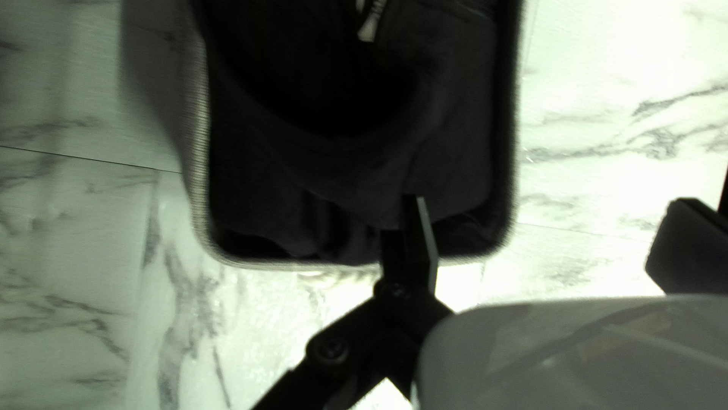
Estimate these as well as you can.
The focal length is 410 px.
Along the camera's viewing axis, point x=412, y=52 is 21.6 cm out.
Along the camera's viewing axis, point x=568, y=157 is 42.6 cm out.
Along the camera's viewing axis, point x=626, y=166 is 45.1 cm out.
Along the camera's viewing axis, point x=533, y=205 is 42.1 cm out.
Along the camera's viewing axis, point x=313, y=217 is 20.8 cm out.
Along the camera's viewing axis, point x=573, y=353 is 6.8 cm out.
